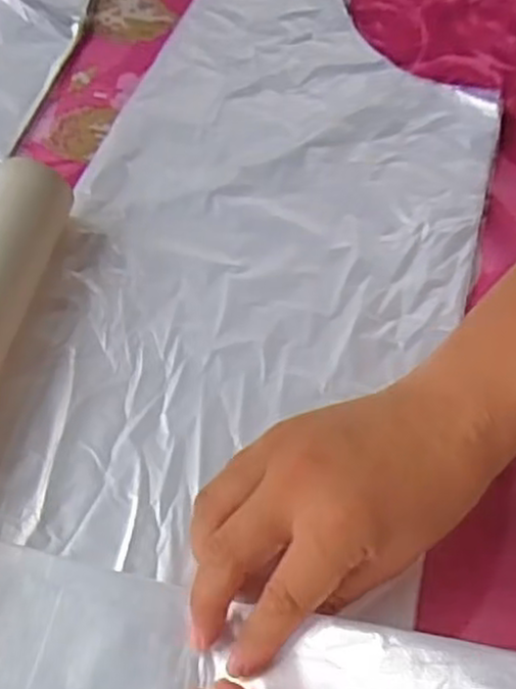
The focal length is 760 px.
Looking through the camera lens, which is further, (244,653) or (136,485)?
(136,485)

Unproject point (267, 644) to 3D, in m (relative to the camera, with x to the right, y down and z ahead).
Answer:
(0.003, 0.111, 0.271)

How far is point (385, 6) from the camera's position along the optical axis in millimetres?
477

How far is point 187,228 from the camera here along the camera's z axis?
39.2cm

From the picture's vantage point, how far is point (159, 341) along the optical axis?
1.181 feet

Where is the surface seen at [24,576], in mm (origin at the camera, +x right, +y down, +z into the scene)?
(-97, 97, 297)

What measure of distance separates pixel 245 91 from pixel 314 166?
6.3 cm

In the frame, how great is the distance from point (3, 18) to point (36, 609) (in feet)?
1.09

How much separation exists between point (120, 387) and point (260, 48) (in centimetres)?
22.3

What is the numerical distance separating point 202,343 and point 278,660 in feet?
0.49

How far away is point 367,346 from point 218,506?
4.84 inches

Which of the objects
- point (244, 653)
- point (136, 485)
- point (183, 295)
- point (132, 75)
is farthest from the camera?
point (132, 75)

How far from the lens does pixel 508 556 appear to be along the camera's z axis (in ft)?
1.08

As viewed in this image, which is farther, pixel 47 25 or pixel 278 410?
pixel 47 25

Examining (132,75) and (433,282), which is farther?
(132,75)

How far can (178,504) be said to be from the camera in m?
0.32

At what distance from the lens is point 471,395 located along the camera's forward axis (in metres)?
0.29

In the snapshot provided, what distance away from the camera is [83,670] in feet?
0.92

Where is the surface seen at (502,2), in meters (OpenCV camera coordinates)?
(0.135, -0.191, 0.484)

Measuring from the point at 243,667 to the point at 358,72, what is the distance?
0.32 metres

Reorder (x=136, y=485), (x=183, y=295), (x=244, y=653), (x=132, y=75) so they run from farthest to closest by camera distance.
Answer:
(x=132, y=75), (x=183, y=295), (x=136, y=485), (x=244, y=653)

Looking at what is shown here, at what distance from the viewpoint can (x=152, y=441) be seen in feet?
1.10

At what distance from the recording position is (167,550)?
1.015ft
